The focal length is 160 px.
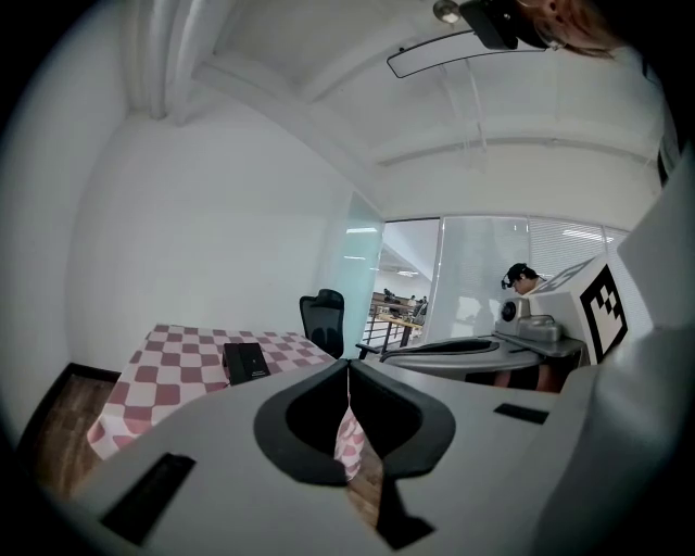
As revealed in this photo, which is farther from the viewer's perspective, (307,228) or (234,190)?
(307,228)

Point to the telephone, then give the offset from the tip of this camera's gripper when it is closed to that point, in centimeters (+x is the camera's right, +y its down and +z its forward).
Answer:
(248, 362), offset (-30.7, 19.9, 30.8)

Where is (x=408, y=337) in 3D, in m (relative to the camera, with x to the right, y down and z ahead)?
(1.148, 1.101, 2.867)

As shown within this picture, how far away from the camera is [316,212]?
171.1 cm

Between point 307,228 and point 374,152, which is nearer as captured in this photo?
point 307,228

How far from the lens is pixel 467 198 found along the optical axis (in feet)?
5.874

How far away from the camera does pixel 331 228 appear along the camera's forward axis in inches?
74.30

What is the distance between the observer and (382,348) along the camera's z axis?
3220mm

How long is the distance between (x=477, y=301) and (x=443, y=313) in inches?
17.04

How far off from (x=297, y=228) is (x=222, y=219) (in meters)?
0.699

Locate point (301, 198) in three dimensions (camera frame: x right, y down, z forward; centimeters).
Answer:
(-47.5, -82.8, 155.0)

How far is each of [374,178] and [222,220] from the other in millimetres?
2556

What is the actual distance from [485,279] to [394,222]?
5.118 feet

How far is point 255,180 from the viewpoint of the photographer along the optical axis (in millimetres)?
1189

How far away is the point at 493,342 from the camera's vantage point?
10.1cm

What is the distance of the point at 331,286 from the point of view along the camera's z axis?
6.340ft

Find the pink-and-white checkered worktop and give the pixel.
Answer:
(174, 369)

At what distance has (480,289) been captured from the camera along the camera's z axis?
163.0 cm

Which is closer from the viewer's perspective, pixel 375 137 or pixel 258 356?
pixel 258 356
